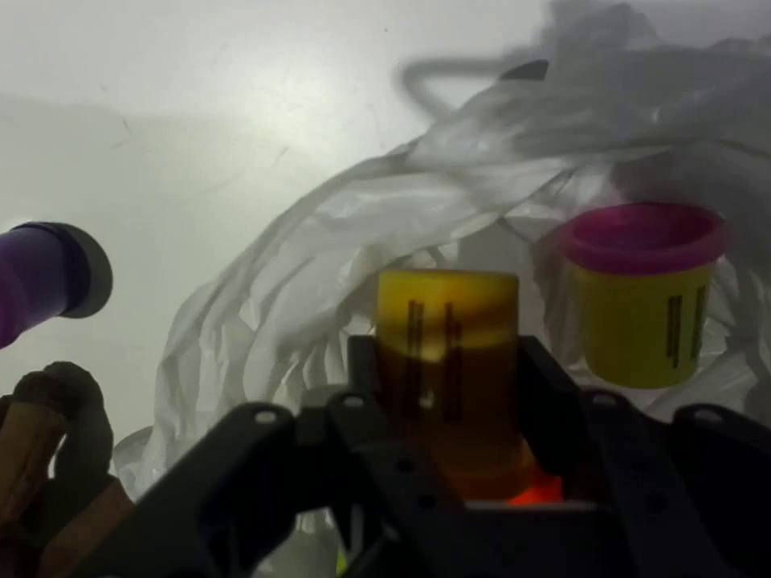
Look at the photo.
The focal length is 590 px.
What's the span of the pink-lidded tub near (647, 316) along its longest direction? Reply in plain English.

In real life, the pink-lidded tub near (647, 316) is about 66mm long.

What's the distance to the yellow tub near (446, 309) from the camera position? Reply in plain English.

Measured from the camera, the yellow tub near (446, 309) is 156mm away.

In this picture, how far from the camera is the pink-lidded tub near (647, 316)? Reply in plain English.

Looking through the camera, the pink-lidded tub near (647, 316) is about 194mm away.

